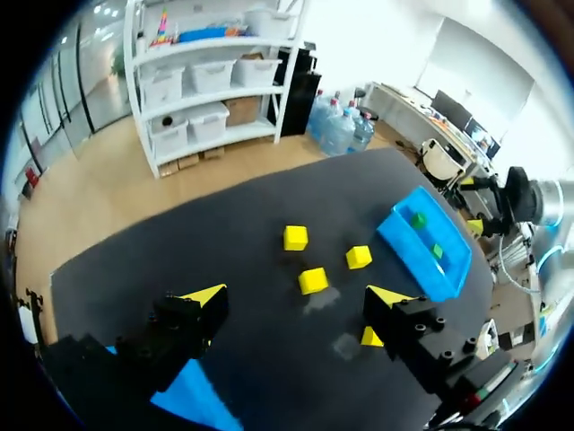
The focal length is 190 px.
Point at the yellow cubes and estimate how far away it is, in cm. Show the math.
Pixel: (313, 281)
Edges: (300, 284), (327, 277)
Size in pixels = sqrt((327 - 300)^2 + (284 - 277)^2) = 28 px
Real size ≈ 4.0 cm
Distance from the camera = focal length * real size / size in pixels = 190 * 4.0 / 28 = 27.1 cm
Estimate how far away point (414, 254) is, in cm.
30.8
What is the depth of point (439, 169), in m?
1.418
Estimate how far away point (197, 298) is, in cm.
8.2
